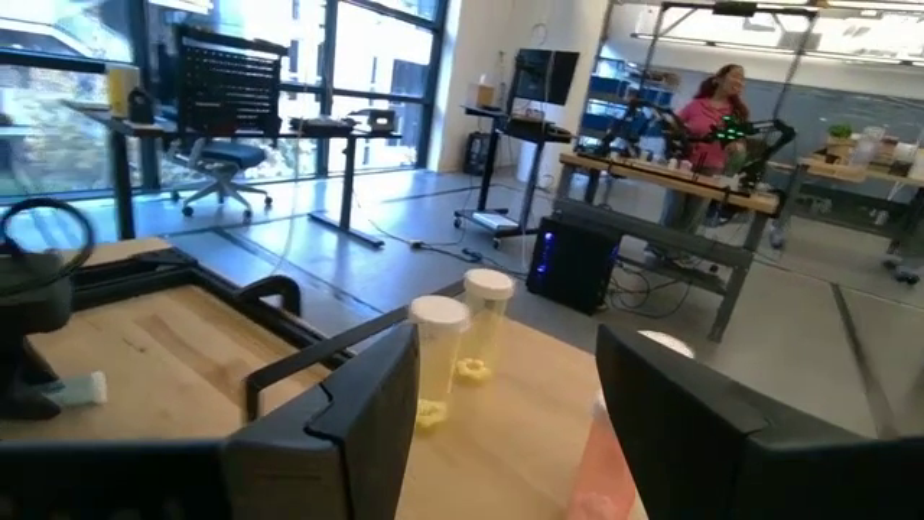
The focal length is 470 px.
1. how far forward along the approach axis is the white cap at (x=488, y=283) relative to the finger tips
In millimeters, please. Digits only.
137
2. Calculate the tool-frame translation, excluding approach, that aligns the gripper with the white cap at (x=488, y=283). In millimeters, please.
left: 2, down: 45
